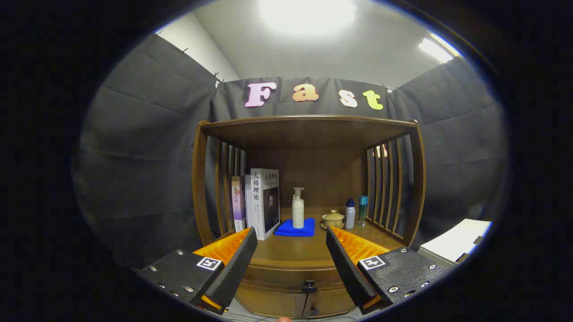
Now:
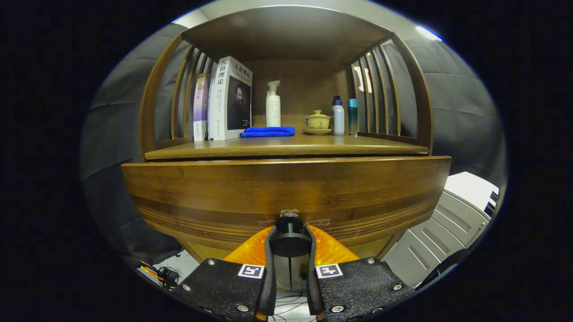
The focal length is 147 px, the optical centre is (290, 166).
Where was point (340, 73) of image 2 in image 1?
[356, 161]
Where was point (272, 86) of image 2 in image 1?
[297, 191]
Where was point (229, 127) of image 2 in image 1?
[266, 230]
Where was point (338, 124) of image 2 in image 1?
[349, 223]
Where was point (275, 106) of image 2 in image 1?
[300, 210]
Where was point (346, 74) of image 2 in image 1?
[361, 161]
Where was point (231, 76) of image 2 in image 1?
[264, 189]
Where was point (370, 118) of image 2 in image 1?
[377, 209]
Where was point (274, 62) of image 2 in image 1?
[296, 154]
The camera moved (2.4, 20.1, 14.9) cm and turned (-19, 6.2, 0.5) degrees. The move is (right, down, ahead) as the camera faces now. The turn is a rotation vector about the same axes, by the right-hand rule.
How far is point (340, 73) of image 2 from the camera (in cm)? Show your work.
Match in image 1: (356, 161)
Lens distortion: too large to triangulate
Depth by eye ≈ 44.6 cm
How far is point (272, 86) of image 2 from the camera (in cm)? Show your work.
Match in image 1: (297, 191)
Lens distortion: too large to triangulate
Depth by eye ≈ 37.9 cm
